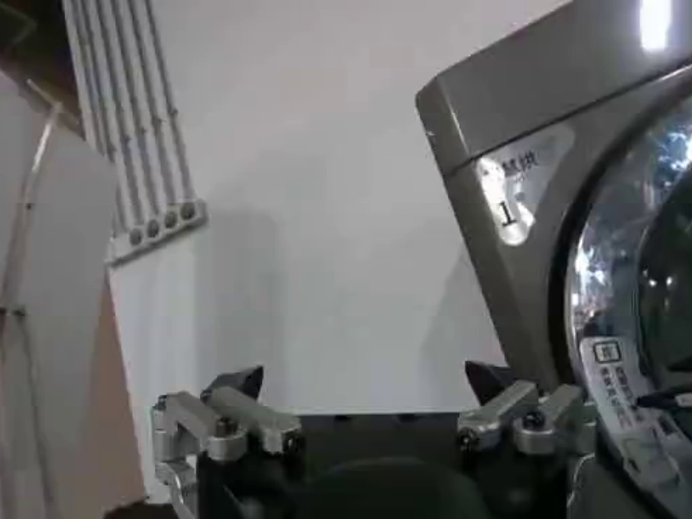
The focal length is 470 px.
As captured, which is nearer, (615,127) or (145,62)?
(615,127)

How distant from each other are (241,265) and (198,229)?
0.823 ft

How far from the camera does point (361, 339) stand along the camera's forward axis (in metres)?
1.43

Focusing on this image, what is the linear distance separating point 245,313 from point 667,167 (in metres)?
1.35

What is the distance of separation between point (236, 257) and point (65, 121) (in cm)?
65.3

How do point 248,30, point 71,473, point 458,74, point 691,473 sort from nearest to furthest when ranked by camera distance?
point 691,473, point 458,74, point 71,473, point 248,30

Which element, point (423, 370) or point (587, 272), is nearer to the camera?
point (587, 272)

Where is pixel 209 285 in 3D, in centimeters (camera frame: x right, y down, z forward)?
(-49.9, 9.6, 170.1)

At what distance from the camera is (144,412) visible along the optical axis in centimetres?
178.1

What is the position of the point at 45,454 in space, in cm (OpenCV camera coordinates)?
(-69.7, 45.4, 106.9)

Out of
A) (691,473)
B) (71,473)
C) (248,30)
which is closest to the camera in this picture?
(691,473)

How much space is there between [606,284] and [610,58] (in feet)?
0.89

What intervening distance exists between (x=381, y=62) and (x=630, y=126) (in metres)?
1.09

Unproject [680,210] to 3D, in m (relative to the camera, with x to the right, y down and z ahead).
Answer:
(0.355, -0.051, 0.489)

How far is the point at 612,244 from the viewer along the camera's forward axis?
507 mm

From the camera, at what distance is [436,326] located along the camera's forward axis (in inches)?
52.76

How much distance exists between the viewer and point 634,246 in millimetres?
498

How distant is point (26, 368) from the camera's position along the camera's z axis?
1.11m

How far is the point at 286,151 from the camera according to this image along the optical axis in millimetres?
1609

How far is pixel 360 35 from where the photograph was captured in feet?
5.02

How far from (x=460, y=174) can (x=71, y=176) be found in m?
1.16

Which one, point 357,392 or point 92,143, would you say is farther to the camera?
point 92,143

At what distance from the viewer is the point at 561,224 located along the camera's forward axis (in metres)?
0.56
